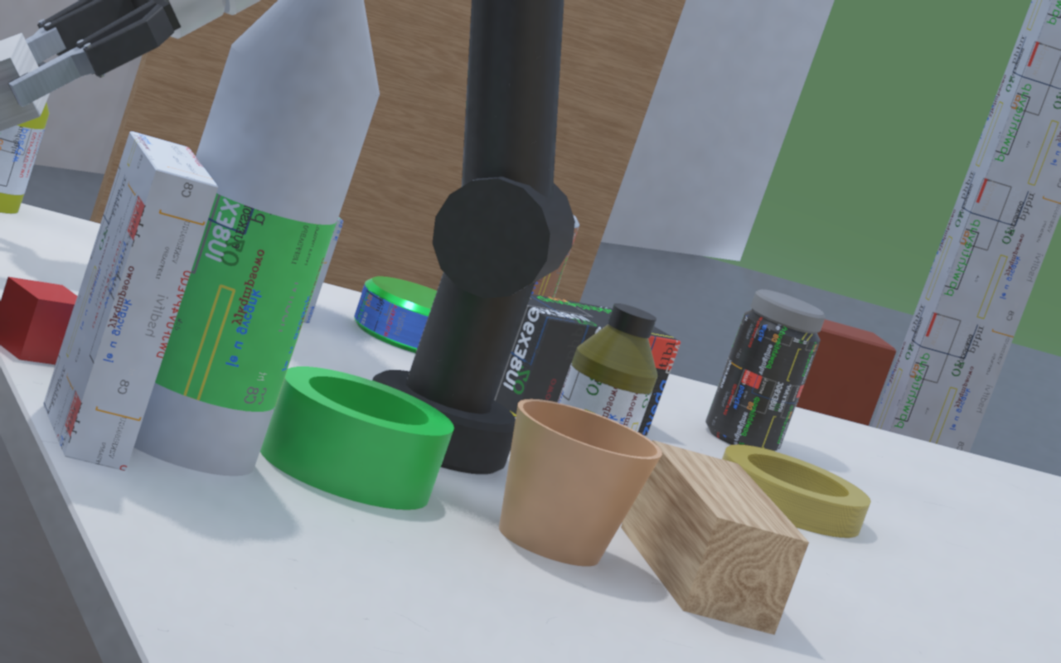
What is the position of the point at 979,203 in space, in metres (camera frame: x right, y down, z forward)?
(0.772, -0.220, 5.238)

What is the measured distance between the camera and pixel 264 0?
4783 millimetres

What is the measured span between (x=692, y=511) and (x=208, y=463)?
296mm

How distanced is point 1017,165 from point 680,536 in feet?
11.527

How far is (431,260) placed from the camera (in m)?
4.999

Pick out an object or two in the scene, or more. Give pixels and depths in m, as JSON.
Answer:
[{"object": "block", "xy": [715, 539], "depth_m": 1.785}]

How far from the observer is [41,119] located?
2202 millimetres

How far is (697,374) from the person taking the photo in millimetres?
5791

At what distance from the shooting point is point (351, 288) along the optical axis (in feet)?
16.308

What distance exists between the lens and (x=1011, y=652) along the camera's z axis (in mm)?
1963

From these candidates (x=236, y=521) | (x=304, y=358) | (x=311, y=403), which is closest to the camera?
(x=236, y=521)

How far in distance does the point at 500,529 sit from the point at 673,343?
406 mm

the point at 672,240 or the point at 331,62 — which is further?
the point at 672,240

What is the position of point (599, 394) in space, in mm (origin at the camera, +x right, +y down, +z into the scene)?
(45, 41, 1992)

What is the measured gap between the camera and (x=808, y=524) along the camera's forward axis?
209.6cm

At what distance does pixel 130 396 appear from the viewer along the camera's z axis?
5.483 ft

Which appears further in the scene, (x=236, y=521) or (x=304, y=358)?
(x=304, y=358)

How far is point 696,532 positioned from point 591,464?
0.080 m
